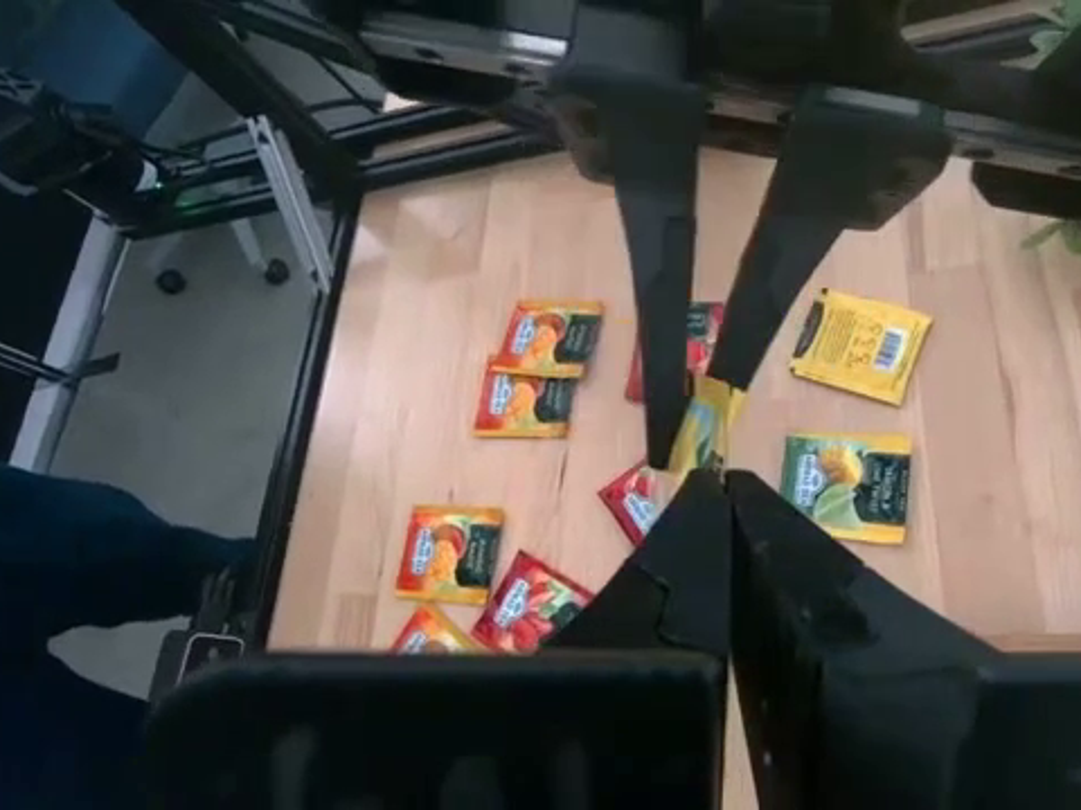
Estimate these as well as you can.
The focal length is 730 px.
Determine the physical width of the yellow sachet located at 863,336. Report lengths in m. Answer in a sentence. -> Width-wise, the yellow sachet located at 863,336 comes in at 0.072 meters.
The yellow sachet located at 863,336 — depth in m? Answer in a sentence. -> The yellow sachet located at 863,336 lies at roughly 0.471 meters from the camera.
